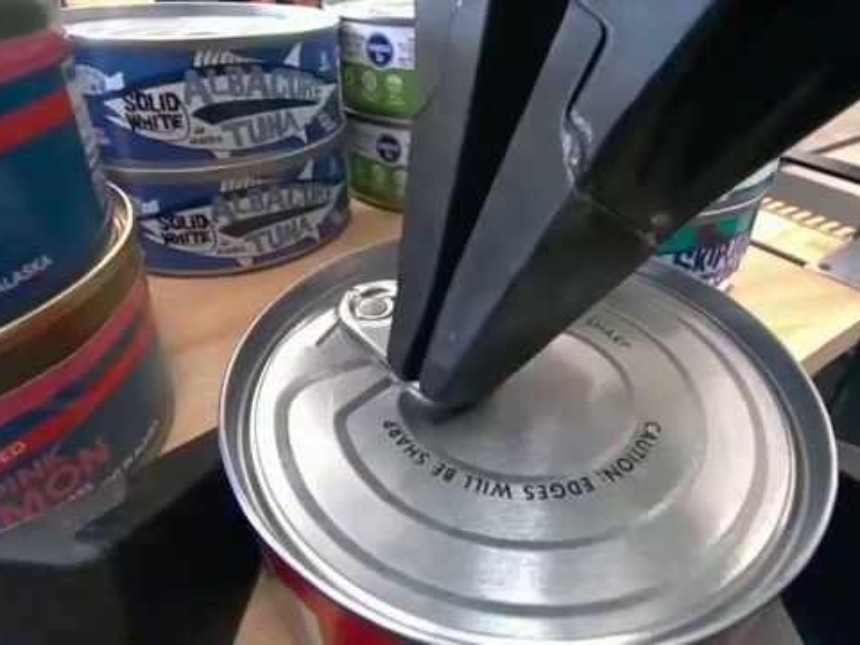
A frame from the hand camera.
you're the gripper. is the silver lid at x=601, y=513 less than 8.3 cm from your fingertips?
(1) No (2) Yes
(2) Yes

